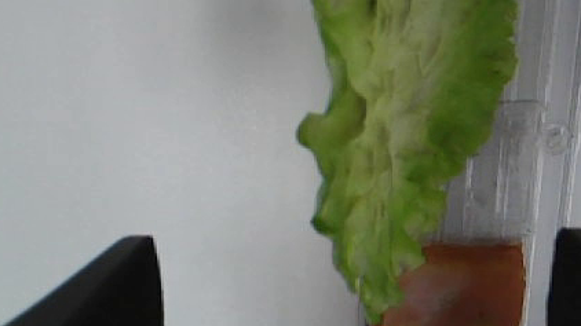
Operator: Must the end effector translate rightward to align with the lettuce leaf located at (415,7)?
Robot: Yes.
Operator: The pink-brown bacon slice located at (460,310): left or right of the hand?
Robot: right
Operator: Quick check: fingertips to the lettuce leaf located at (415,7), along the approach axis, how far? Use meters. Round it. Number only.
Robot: 0.07
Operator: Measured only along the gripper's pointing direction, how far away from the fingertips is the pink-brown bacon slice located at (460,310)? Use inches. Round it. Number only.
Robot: 4
